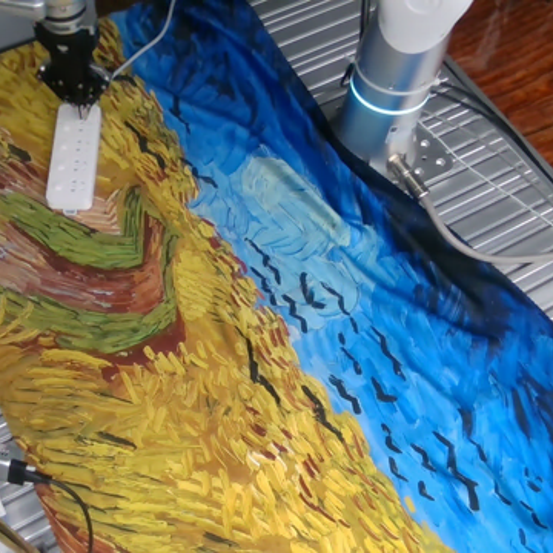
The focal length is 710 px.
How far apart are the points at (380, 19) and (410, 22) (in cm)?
4.7
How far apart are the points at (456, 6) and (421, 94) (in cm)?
18.0
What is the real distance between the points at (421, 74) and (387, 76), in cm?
4.7
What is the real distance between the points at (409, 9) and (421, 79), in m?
0.135
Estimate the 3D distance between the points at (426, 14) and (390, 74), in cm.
11.8
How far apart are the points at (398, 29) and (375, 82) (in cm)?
10.6
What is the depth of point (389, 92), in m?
1.047
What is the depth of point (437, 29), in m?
0.932
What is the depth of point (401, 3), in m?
0.908
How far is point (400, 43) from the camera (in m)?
0.968
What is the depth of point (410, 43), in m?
0.962
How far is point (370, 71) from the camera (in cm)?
103.8
